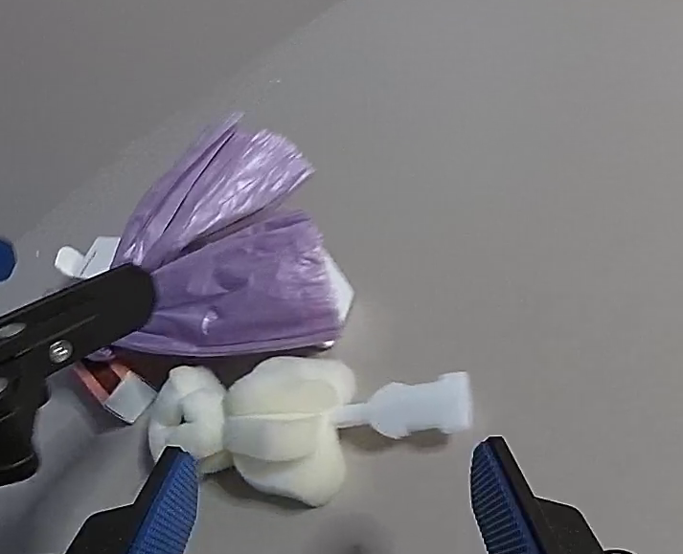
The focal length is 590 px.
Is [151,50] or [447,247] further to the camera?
[151,50]

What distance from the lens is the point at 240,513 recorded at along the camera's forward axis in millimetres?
185

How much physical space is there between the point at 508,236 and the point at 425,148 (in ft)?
0.235

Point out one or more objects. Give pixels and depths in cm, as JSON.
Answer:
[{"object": "white plastic plug", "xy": [421, 408], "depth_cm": 17.0}]

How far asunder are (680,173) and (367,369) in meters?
0.144

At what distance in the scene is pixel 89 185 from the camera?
38.8cm

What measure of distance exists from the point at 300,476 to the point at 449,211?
0.122m

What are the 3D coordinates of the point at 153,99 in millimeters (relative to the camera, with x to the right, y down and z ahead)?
(-133, -127, 392)

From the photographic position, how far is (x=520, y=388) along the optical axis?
0.175 metres

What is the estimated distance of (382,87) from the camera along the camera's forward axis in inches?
12.37

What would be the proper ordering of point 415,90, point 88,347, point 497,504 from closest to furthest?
point 497,504 < point 88,347 < point 415,90

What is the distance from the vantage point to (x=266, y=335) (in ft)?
0.646

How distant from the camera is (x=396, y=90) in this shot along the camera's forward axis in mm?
308

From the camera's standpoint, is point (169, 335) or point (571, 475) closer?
point (571, 475)

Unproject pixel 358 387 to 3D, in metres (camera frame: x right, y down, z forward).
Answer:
(0.006, 0.038, 0.200)

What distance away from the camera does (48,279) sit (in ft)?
1.086

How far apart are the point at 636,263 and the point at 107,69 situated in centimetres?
34.3

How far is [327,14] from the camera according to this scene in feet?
1.347
